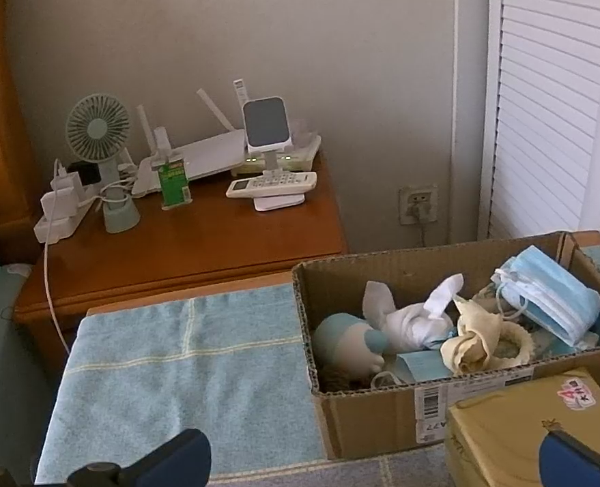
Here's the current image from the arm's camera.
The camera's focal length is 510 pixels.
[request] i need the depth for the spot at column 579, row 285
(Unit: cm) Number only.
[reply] 32
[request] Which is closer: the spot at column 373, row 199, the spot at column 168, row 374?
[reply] spot at column 168, row 374
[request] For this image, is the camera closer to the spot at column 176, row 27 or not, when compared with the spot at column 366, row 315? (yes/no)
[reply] no
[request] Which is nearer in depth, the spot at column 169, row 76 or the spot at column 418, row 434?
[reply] spot at column 418, row 434
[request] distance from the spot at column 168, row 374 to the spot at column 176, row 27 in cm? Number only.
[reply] 69
